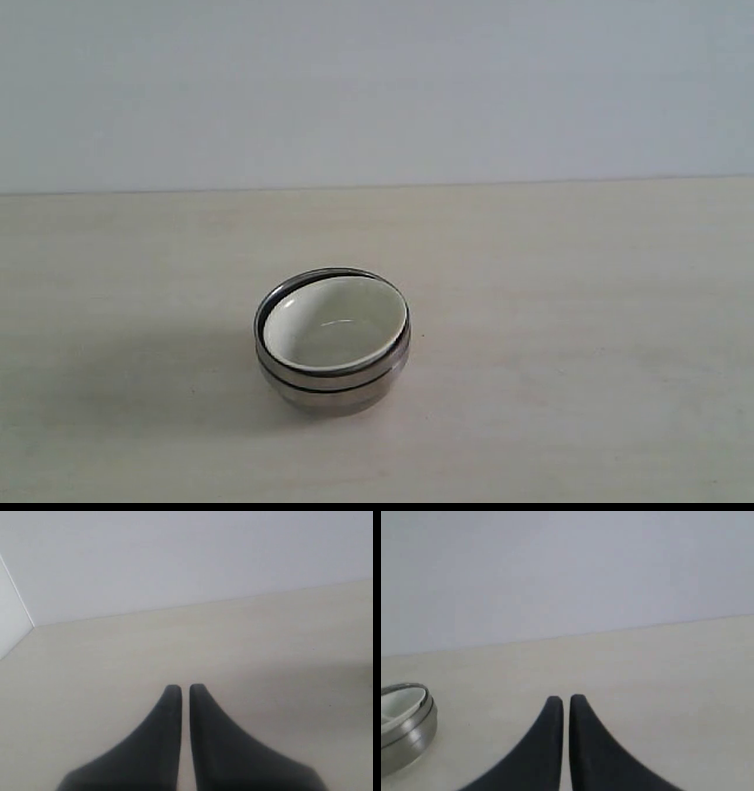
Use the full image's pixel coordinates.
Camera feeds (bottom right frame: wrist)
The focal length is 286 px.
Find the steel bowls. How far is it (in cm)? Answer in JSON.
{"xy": [413, 735], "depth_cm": 37.9}
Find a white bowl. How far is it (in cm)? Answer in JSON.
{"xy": [398, 700], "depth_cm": 44.2}
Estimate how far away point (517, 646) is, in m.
0.71
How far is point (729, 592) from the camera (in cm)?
63.7
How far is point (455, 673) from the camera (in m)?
0.63
